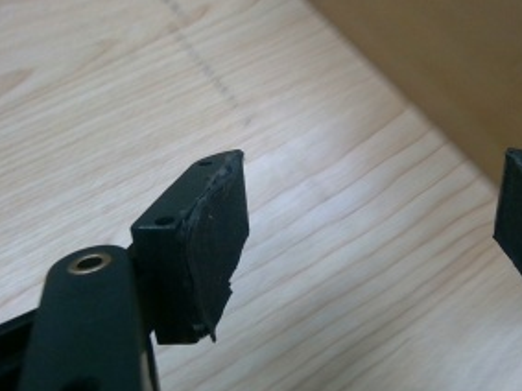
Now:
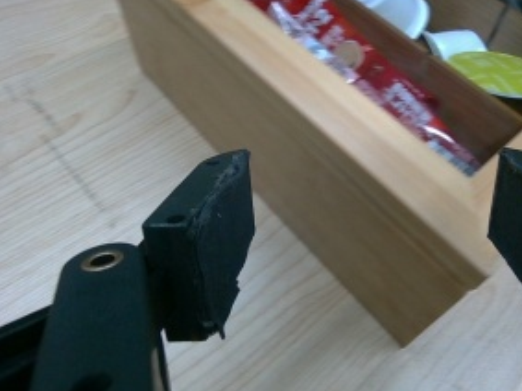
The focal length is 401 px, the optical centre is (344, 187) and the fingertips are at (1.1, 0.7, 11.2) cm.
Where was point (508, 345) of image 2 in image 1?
out of view
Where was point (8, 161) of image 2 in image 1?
[135, 47]
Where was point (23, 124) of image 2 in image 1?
[149, 11]
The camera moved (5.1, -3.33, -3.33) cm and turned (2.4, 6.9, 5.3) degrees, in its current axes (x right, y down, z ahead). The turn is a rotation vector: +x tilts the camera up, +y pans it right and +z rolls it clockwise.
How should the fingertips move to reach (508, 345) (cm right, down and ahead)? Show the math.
In image 1: out of view, so can't triangulate
Depth by eye ≈ 18.5 cm
Right of the camera = (x − centre x) × depth / focal length = (508 − 344) × 18.5 / 401 = 7.6 cm
Down from the camera = (y − centre y) × depth / focal length = (345 − 187) × 18.5 / 401 = 7.3 cm
Offset = (right, down, depth) − fingertips = (7.6, 7.3, 18.5) − (1.1, 0.7, 11.2) = (6.5, 6.6, 7.3) cm
Is that point where the fingertips would close? no
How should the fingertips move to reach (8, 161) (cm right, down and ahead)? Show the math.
In image 1: (135, 47)
Lens distortion: small
Without the rotation = (135, 47) rotated by (-2.4, -6.9, -5.3) degrees = (60, 79)
Parallax in y = 79 − 161 = -82 px
Pixels from centre = 79 − 187 = -108 px
Depth = (focal length × move down − pixels from centre × move ahead) / parallax = (401 × (-3.33) − (-108) × (-3.33)) / (-82) = (-1335.33 − 359.64) / (-82) = -1694.97 / (-82) = 20.7 cm
Right of the camera ≈ -17.6 cm
Down from the camera ≈ -1.4 cm
Offset = (right, down, depth) − fingertips = (-17.6, -1.4, 20.7) − (1.1, 0.7, 11.2) = (-18.7, -2.1, 9.5) cm
Is that point where the fingertips would close? no
